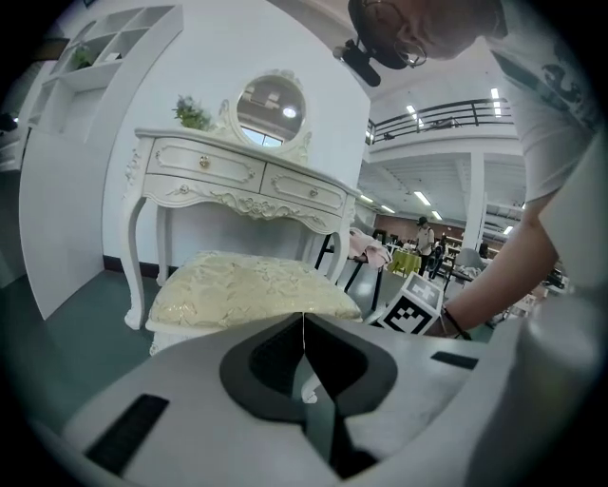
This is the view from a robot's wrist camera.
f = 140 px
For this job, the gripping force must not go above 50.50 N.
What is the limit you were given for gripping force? 50.50 N
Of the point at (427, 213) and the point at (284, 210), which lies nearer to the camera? point at (284, 210)
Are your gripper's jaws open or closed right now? The gripper looks closed, with its two dark jaws meeting at the tip.
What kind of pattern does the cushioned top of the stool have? It has a pale cream fabric with a floral, leafy pattern.
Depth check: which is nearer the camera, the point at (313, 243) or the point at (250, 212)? point at (250, 212)
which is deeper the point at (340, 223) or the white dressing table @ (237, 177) point at (340, 223)
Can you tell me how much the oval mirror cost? No, the photo can't show its price.
